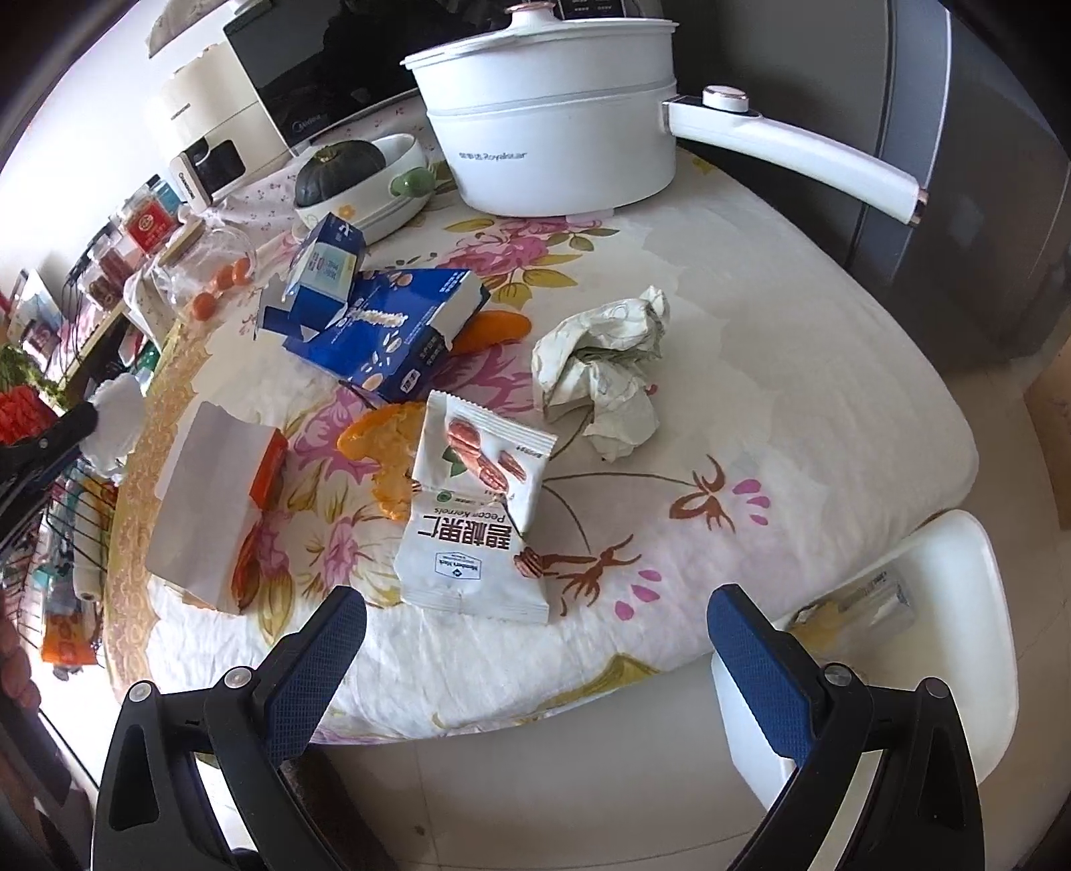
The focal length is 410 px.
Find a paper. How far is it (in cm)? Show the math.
Position in the image: (589, 361)
Edges: (532, 364), (645, 375)
Span in pixels = √((645 − 532)² + (375 − 364)²) = 114 px
True span ≈ 5.7 cm
Depth = focal length × true span / span in pixels = 410 × 5.7 / 114 = 20.5 cm
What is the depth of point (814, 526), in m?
0.163
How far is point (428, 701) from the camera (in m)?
0.164
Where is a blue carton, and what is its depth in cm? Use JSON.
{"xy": [392, 340], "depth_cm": 21.2}
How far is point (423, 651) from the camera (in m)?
0.176
